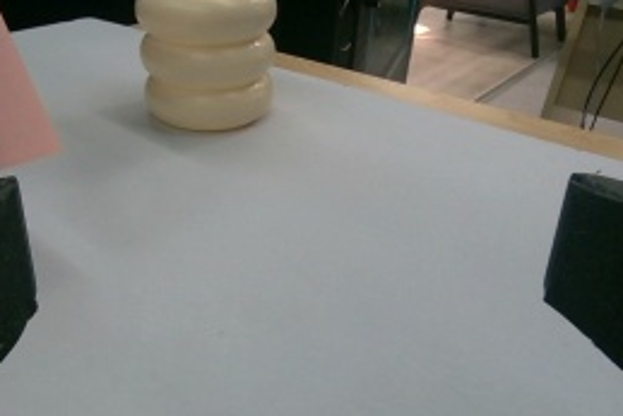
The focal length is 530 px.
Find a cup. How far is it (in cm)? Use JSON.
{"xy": [205, 13], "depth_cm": 34.5}
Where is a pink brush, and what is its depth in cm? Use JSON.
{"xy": [10, 133], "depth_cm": 23.0}
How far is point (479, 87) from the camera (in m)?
2.613
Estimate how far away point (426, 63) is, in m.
2.946
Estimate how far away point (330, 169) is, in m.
0.351
